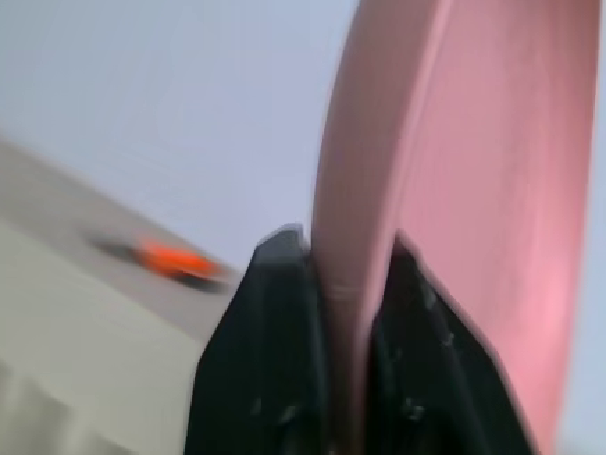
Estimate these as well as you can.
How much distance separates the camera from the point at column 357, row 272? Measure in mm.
Roughly 68 mm.
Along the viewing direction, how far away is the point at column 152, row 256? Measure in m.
That's 0.614 m.
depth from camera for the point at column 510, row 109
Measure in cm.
About 18.3 cm.
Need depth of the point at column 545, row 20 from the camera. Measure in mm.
Looks like 175 mm.
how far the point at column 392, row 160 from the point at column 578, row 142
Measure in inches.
My estimate is 7.0 in.
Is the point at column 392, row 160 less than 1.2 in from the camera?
no
